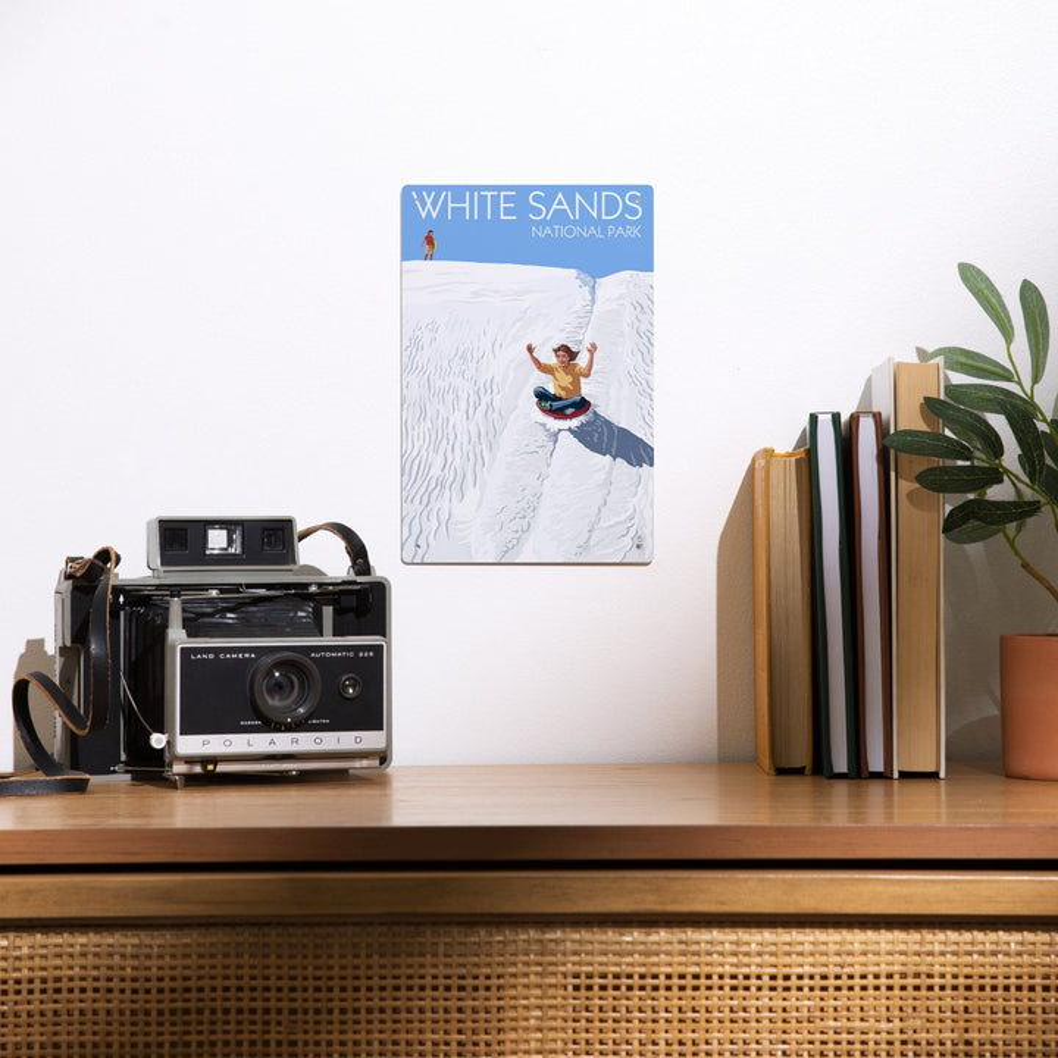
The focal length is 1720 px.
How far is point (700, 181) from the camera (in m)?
1.072
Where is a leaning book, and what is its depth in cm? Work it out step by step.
Location: (782, 610)
Edges: (779, 454), (785, 769)
Size in the image = sqrt((785 - 779)^2 + (769 - 454)^2) = 315 px
Actual size: about 18.3 cm
Distance from the camera = focal length * actual size / size in the image = 1720 * 18.3 / 315 = 99.9 cm
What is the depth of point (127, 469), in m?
1.059
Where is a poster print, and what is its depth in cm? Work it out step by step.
Location: (528, 372)
Edges: (525, 187), (528, 560)
Size in the image = sqrt((528 - 525)^2 + (560 - 187)^2) = 373 px
Actual size: about 23.2 cm
Distance from the camera = focal length * actual size / size in the image = 1720 * 23.2 / 373 = 107.0 cm
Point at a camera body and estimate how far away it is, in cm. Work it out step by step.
Location: (229, 656)
Edges: (56, 661), (388, 650)
Size in the image = sqrt((388 - 56)^2 + (661 - 650)^2) = 332 px
Actual size: about 18.5 cm
Distance from the camera = focal length * actual size / size in the image = 1720 * 18.5 / 332 = 95.8 cm
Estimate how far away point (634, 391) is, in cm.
106.9
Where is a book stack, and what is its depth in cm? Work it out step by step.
Location: (850, 594)
Edges: (844, 773), (885, 365)
Size in the image = sqrt((885 - 844)^2 + (773 - 365)^2) = 410 px
Actual size: about 23.3 cm
Distance from the camera = focal length * actual size / size in the image = 1720 * 23.3 / 410 = 97.7 cm
